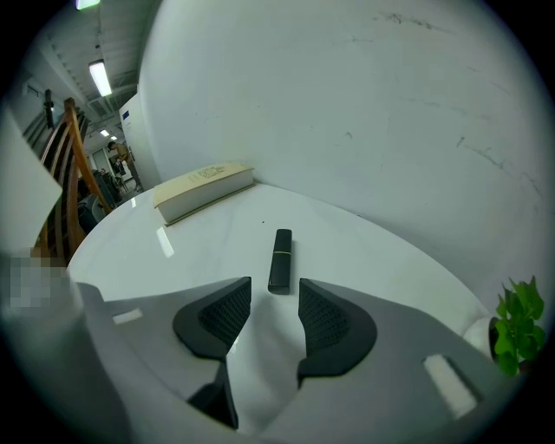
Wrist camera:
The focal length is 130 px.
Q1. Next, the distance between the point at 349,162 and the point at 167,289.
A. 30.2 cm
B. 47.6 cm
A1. A.

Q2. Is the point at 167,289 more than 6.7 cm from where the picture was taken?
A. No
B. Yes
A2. B.

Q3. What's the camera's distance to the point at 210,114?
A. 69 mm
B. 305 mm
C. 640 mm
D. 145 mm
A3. B.

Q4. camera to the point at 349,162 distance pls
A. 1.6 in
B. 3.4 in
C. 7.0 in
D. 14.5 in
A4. C.

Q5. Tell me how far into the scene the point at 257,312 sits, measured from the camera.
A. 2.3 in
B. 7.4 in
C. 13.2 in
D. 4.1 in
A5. D.

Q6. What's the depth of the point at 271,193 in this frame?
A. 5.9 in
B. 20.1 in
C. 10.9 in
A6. C.

